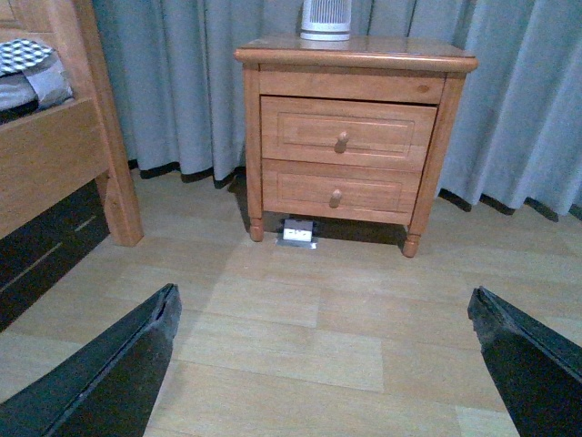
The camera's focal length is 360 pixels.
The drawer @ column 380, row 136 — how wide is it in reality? 14 centimeters
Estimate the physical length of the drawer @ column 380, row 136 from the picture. 36 centimeters
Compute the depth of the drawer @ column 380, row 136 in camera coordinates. 77 centimeters
